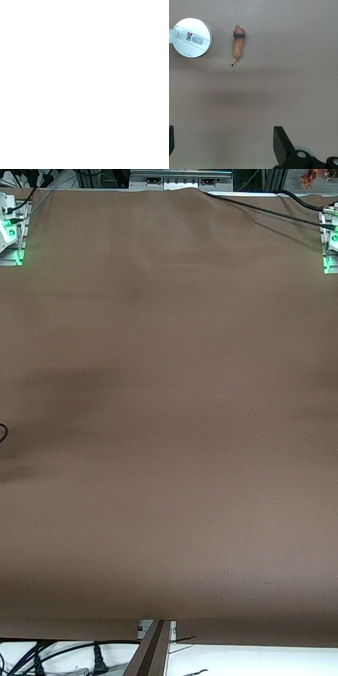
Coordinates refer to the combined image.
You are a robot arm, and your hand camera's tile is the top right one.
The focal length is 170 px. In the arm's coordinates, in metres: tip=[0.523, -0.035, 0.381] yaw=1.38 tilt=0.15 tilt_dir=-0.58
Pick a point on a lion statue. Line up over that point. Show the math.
Lion statue: at (238, 44)
Spot straight below the gripper: (238, 58)
Error right in the picture ≈ 0.003 m
Error up in the picture ≈ 0.049 m
Picture right, in the arm's axes = (cos(yaw), sin(yaw)) = (cos(1.38), sin(1.38)) = (0.190, 0.982)
Picture up, in the arm's axes = (-sin(yaw), cos(yaw)) = (-0.982, 0.190)
Move = error right × picture right + error up × picture up = 0.003 × (0.190, 0.982) + 0.049 × (-0.982, 0.190) = (-0.048, 0.012) m
New position = tip + move = (0.523, -0.035) + (-0.048, 0.012) = (0.475, -0.023) m
Length of the move = √((-0.048)² + 0.012²) = 0.049 m
Lined up already (within 0.02 m)? 0.049 ≥ 0.02, so no
